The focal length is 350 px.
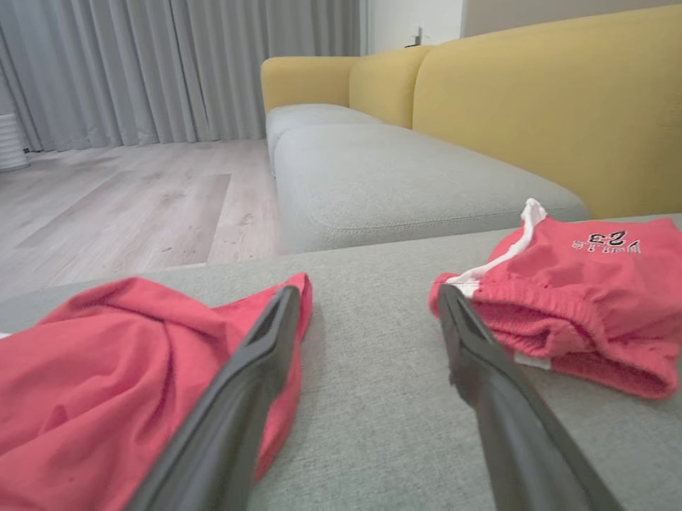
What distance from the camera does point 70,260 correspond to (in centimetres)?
122.9

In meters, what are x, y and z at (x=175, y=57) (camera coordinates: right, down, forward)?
(-1.376, -1.665, 3.034)

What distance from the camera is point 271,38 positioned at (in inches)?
123.24

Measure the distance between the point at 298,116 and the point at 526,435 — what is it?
190.5 centimetres

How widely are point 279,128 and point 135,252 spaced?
82.9 cm

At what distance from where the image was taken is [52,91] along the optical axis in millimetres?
2948

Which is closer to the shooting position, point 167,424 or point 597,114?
point 167,424

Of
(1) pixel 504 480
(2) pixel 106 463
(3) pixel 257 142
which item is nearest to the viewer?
(1) pixel 504 480

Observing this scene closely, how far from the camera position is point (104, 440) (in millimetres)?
132

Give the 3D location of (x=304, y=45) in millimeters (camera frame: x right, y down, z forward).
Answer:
(-321, -1897, 3204)

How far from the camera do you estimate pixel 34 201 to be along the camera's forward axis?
1838 mm

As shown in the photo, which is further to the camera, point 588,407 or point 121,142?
point 121,142

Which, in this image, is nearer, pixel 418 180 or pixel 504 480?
pixel 504 480

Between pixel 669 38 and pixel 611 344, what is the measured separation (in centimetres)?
66.4

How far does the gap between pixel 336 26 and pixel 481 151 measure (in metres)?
2.823

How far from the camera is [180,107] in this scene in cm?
319.6

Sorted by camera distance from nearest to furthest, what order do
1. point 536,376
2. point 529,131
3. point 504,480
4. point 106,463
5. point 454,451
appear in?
point 504,480 → point 106,463 → point 454,451 → point 536,376 → point 529,131

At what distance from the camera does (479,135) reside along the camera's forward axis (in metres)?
1.035

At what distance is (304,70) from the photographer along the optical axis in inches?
98.56

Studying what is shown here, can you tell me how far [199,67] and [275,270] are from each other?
3.408m

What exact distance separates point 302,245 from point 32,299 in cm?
35.5

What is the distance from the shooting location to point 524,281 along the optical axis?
192 mm

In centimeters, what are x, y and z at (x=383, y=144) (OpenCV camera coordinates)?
(12.1, -30.8, 96.7)
